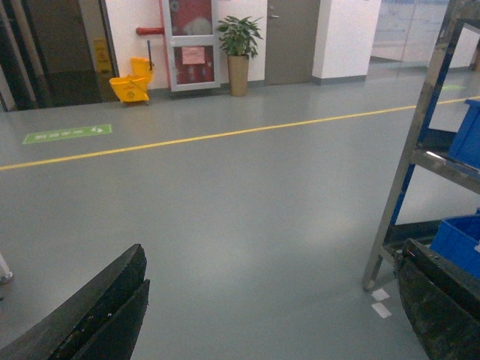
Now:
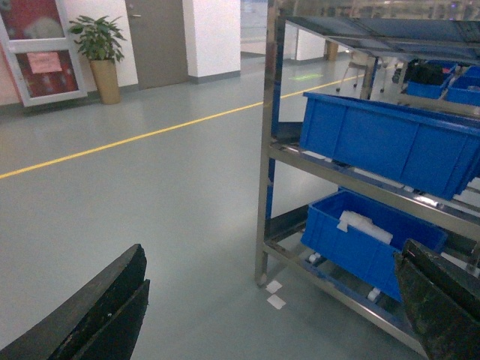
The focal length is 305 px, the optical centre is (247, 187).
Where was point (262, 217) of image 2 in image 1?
[386, 221]
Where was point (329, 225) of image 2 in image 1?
[464, 245]
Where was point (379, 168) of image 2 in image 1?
out of view
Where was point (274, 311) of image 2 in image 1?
[377, 318]
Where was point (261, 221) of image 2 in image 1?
[384, 225]
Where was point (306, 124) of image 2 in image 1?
[461, 133]
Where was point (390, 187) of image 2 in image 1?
out of view
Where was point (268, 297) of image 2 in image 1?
[373, 303]
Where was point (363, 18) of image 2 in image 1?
out of view
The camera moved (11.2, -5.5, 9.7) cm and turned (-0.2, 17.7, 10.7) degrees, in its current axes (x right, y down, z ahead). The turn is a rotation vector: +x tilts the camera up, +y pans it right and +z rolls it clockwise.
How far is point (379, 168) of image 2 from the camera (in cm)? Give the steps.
Match in image 1: out of view, so can't triangulate
Estimated depth ≈ 81.2 cm
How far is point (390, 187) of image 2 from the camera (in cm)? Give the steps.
Match in image 1: out of view, so can't triangulate
Estimated depth ≈ 75.8 cm
